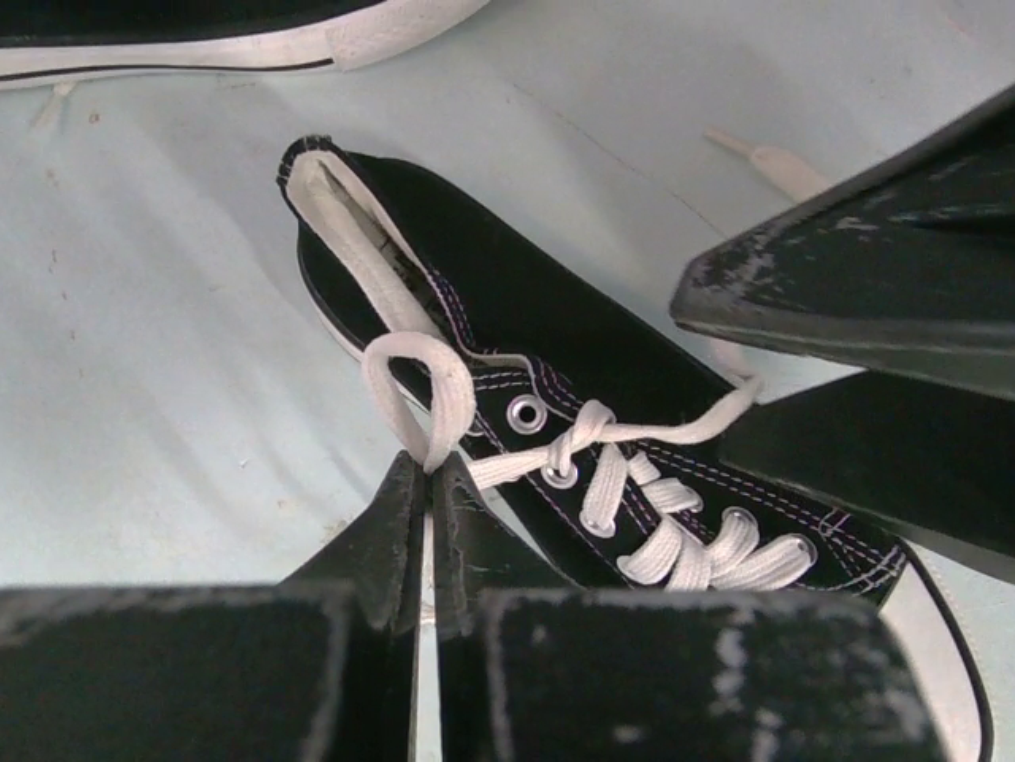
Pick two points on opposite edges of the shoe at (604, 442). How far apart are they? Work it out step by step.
True size ≈ 22.7 cm
Edges: (298, 241), (984, 691)
Apparent size = √((984 − 298)² + (691 − 241)²) = 820 px
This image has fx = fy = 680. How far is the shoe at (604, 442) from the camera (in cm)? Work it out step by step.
Distance from the camera = focal length × true size ÷ apparent size = 680 × 22.7 ÷ 820 = 18.8 cm
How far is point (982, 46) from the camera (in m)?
0.239
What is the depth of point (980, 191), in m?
0.100
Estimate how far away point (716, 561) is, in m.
0.177
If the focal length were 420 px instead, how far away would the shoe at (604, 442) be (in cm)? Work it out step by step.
Distance from the camera = focal length × true size ÷ apparent size = 420 × 22.7 ÷ 820 = 11.6 cm
